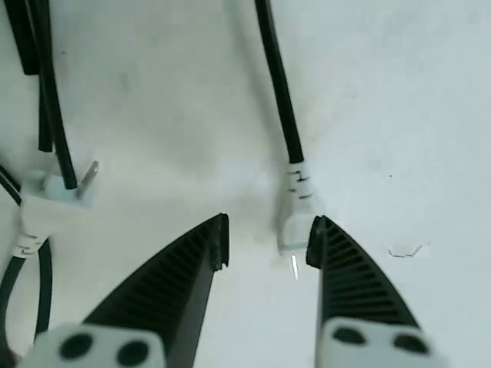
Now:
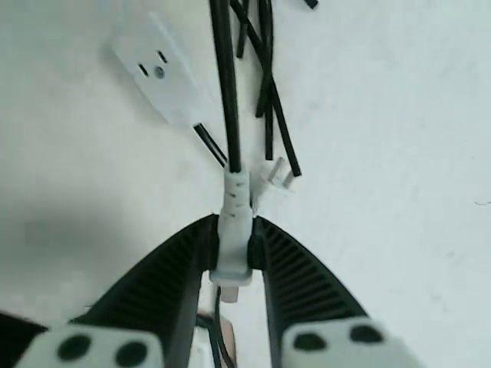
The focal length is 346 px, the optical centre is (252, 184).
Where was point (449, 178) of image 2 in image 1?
[347, 220]
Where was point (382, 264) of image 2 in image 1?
[239, 322]
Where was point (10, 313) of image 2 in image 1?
out of view
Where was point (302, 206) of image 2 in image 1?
[116, 230]
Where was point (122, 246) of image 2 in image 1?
out of view
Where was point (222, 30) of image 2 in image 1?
moved
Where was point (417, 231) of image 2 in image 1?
[293, 285]
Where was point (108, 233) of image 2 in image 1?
out of view
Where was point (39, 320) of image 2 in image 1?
out of view
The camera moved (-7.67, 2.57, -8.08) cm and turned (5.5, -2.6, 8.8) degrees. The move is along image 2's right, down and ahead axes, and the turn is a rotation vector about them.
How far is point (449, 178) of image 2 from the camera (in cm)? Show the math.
In image 1: (347, 220)
Lens distortion: small
Corrected for the turn = (347, 220) rotated by (-5.5, 2.6, -8.8) degrees = (373, 238)
Disparity in x = 373 − 449 = -76 px
Pixels from centre = 373 − 252 = 121 px
Depth = (focal length × move right − pixels from centre × move ahead) / disparity = (346 × (-7.67) − 121 × (-8.08)) / (-76) = (-2653.82 − (-977.68)) / (-76) = -1676.14 / (-76) = 22.1 cm
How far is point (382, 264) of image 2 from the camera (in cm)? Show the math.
In image 1: (239, 322)
Lens distortion: small
Corrected for the turn = (239, 322) rotated by (-5.5, 2.6, -8.8) degrees = (279, 361)
Disparity in x = 279 − 382 = -103 px
Pixels from centre = 279 − 252 = 27 px
Depth = (focal length × move right − pixels from centre × move ahead) / disparity = (346 × (-7.67) − 27 × (-8.08)) / (-103) = (-2653.82 − (-218.16)) / (-103) = -2435.66 / (-103) = 23.6 cm
